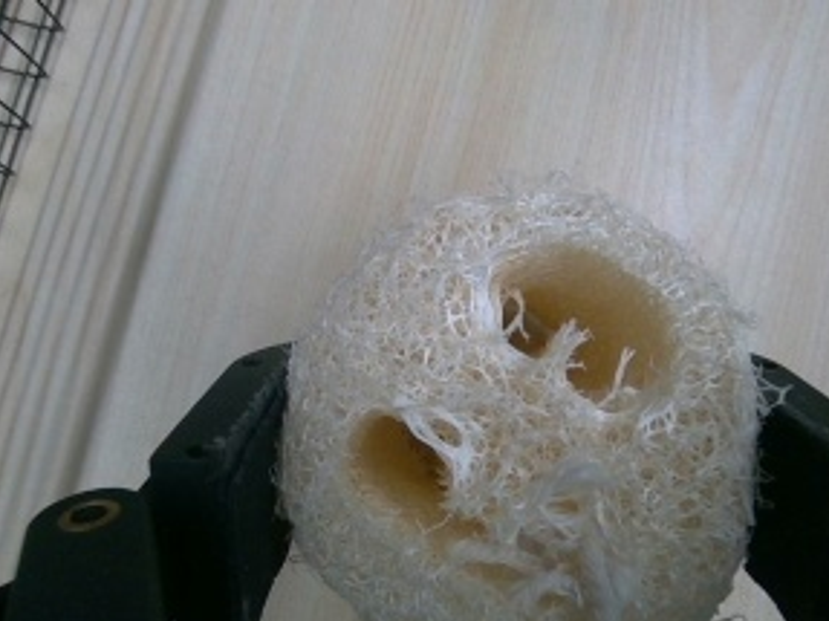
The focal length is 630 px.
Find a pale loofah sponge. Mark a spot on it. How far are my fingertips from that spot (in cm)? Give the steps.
Where the fingertips would meet: pixel (498, 388), depth ≈ 11.4 cm
Pale loofah sponge: pixel (524, 426), depth ≈ 7.2 cm
Forward = object depth - fingertip depth = 7.2 - 11.4 = -4.2 cm
Right of the fingertips ≈ 0.0 cm
Down from the fingertips ≈ 0.2 cm
Straight-line distance = √(forward² + right² + down²) = √((-4.2)² + 0.0² + 0.2²) = 4.2 cm
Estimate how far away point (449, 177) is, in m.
0.17
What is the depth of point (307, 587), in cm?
15.4
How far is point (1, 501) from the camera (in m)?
0.15
